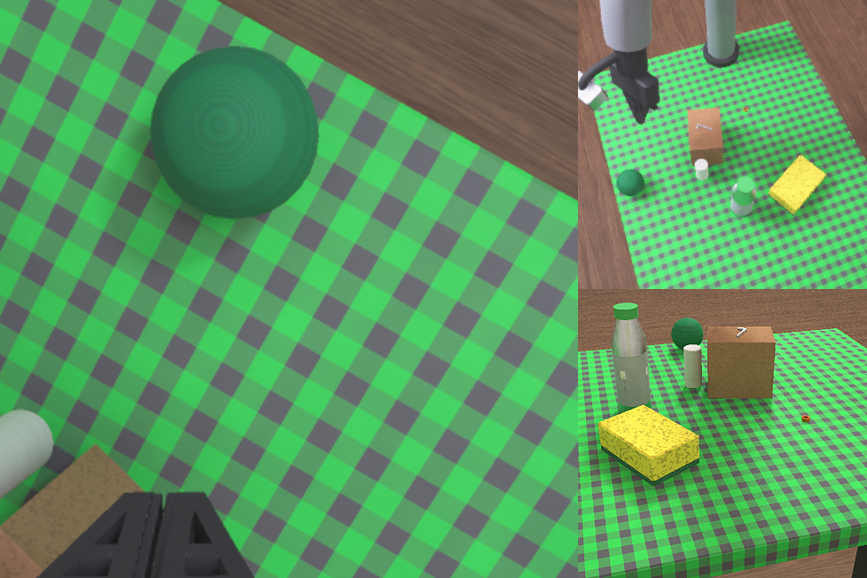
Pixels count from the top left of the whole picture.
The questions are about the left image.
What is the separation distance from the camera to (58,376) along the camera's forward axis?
0.303 m

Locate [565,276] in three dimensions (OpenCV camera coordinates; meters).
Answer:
(0.101, -0.004, 0.281)

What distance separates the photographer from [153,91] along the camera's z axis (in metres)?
0.288

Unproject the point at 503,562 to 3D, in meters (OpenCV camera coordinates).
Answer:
(0.083, 0.106, 0.293)

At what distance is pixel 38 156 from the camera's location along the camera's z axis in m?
0.295

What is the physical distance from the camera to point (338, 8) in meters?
0.916

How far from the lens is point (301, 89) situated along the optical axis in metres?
0.245

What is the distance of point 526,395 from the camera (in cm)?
28.6

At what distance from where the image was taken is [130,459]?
0.303 m

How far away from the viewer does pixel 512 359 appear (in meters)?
0.286
